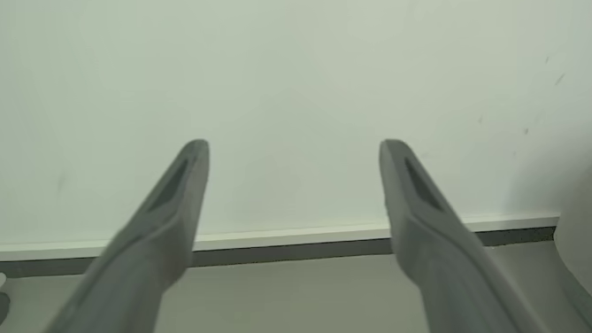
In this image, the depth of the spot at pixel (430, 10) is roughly 0.589 m.
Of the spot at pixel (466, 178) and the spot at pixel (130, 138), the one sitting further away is the spot at pixel (466, 178).
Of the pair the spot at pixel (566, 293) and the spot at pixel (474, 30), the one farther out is the spot at pixel (566, 293).
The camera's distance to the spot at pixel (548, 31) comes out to 0.625 m.
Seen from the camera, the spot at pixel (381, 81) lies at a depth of 0.637 m.
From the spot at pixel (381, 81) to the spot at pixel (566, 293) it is 0.487 m.
